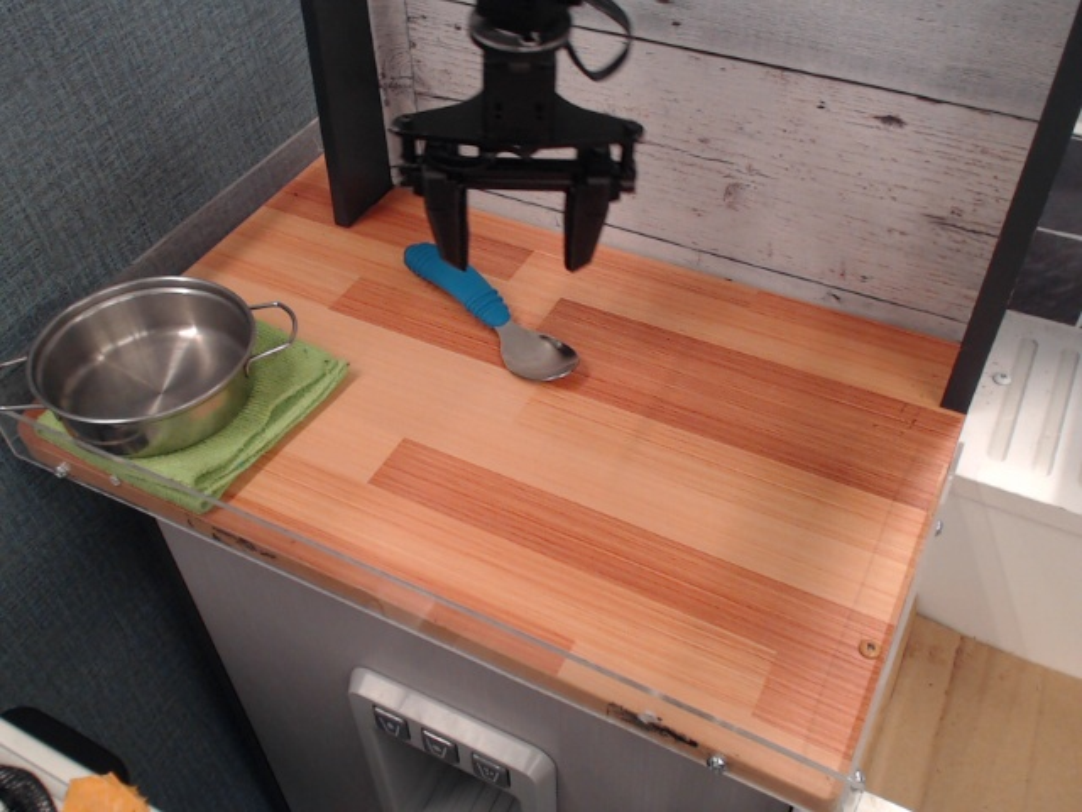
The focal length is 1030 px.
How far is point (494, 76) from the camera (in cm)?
39.4
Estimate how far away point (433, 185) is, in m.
0.43
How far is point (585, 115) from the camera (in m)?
0.43
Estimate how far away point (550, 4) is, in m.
0.37
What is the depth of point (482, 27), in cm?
38.5
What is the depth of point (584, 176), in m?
0.43
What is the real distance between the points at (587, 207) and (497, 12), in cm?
9.0
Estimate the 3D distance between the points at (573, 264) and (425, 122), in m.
0.09
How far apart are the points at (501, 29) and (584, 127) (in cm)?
5.8
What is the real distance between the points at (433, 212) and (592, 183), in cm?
6.9
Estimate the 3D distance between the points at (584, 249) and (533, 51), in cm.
10.0
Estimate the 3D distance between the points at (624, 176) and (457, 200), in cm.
7.1
